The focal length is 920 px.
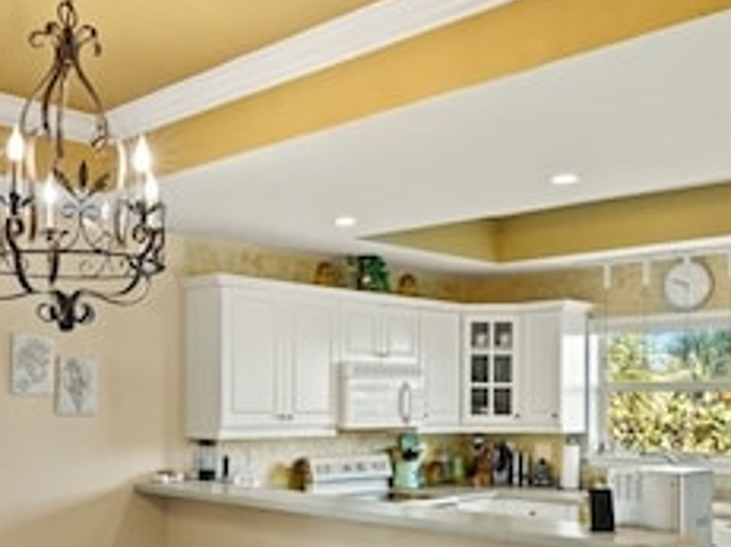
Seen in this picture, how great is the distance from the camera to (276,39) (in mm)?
3205

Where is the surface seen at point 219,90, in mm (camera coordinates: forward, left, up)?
(3493, 552, 661)

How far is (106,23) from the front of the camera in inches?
119

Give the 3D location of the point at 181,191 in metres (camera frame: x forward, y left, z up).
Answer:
(4.02, 0.81, 0.34)

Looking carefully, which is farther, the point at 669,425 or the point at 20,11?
the point at 669,425

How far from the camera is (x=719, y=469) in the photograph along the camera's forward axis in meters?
5.75

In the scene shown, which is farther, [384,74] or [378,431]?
[378,431]

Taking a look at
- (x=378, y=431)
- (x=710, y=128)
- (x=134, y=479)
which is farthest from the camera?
(x=378, y=431)

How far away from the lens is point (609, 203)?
5763 millimetres

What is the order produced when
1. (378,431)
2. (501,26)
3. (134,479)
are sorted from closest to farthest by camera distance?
(501,26) → (134,479) → (378,431)

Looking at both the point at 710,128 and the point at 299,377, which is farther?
the point at 299,377

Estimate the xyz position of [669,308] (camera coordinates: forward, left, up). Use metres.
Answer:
(6.07, -1.87, -0.25)

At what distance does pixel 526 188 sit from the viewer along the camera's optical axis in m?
4.09

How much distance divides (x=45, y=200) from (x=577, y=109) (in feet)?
5.42

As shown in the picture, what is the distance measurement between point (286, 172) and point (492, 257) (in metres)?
2.81

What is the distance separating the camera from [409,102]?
297cm

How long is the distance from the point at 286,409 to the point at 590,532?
221 centimetres

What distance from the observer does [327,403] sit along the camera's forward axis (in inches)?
212

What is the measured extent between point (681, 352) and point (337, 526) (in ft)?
9.77

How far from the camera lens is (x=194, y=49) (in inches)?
128

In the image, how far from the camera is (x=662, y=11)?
2450mm

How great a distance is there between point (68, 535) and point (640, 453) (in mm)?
3723

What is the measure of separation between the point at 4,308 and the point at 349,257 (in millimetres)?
2334
